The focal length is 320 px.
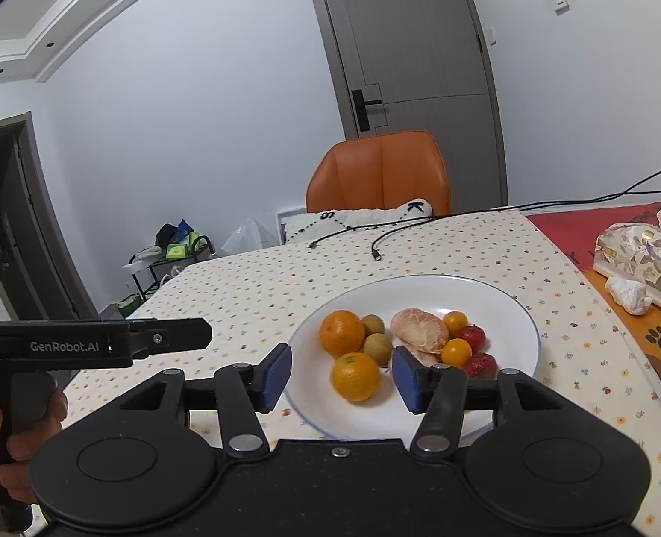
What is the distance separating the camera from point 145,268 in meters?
2.054

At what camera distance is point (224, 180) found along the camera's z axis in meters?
1.861

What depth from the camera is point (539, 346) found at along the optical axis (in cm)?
18.8

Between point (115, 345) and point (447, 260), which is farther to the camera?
point (447, 260)

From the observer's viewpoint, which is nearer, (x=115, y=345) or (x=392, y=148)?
(x=115, y=345)

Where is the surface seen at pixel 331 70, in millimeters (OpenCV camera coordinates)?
(-1, -1078, 1501)

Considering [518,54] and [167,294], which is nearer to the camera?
[167,294]

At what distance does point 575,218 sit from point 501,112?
1336mm

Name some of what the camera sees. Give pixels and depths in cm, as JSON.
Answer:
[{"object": "larger orange", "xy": [342, 333], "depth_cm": 26.9}, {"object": "smaller orange", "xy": [356, 376], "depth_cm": 22.4}, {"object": "white plate", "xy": [494, 300], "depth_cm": 26.3}, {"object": "peeled citrus", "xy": [419, 330], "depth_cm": 26.1}]

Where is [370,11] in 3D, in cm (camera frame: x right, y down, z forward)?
(20.2, -140.6, 131.5)

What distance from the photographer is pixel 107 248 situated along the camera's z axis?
7.212ft

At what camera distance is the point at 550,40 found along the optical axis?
0.718m

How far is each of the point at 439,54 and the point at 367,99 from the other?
1.619ft

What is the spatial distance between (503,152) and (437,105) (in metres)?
0.468

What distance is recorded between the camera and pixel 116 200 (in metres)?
1.999

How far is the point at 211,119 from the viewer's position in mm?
1700

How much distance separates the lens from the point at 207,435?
0.778 ft

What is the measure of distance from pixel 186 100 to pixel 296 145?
801mm
